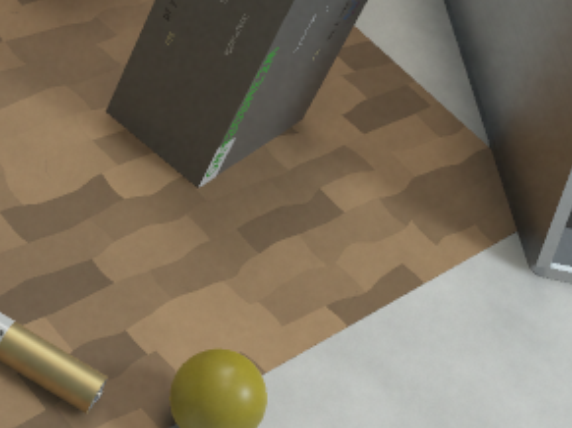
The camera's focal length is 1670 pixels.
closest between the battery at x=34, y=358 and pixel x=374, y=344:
The battery at x=34, y=358.
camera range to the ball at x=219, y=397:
71.4 centimetres.
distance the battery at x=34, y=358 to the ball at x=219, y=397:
8.1 centimetres.
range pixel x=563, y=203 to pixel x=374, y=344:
13.2 centimetres.
